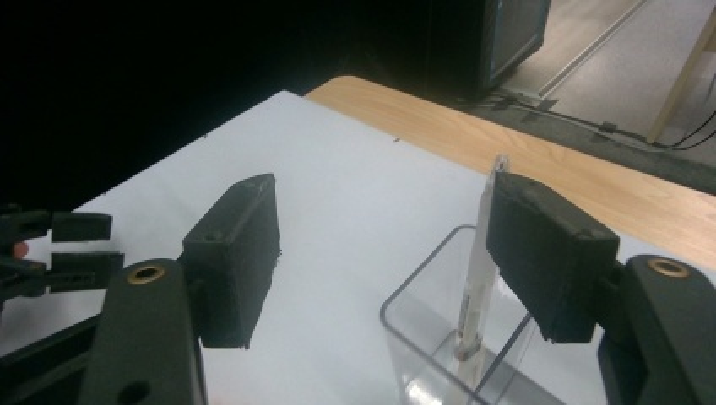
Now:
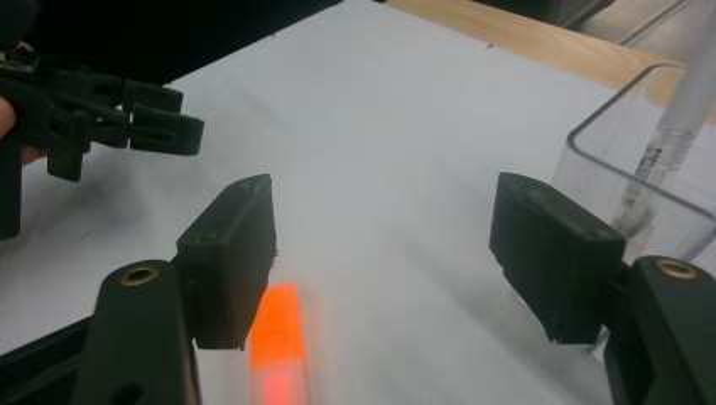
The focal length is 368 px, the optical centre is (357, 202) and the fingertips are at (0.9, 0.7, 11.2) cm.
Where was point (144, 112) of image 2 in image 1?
[62, 258]
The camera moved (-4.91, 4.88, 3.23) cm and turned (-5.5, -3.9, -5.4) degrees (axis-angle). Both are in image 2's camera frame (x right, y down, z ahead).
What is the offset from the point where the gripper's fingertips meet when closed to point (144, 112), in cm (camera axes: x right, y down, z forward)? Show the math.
In image 1: (62, 258)
Lens distortion: small
Without the rotation = (62, 258) rotated by (5.5, 3.9, 5.4) degrees = (101, 195)
Disparity in y = 195 - 112 = 83 px
Pixels from centre = 195 - 202 = -7 px
Depth = (focal length * move down - pixels from centre * move ahead) / disparity = (368 * 4.88 - (-7) * 3.23) / 83 = (1795.84 - (-22.61)) / 83 = 1818.45 / 83 = 21.9 cm
Right of the camera = (x - centre x) * depth / focal length = (144 - 357) * 21.9 / 368 = -12.7 cm
Down from the camera = (y - centre y) * depth / focal length = (112 - 202) * 21.9 / 368 = -5.4 cm
From the fingertips = (right, down, depth) - fingertips = (-12.7, -5.4, 21.9) - (0.9, 0.7, 11.2) = (-13.6, -6.1, 10.7) cm
Between the fingers? no
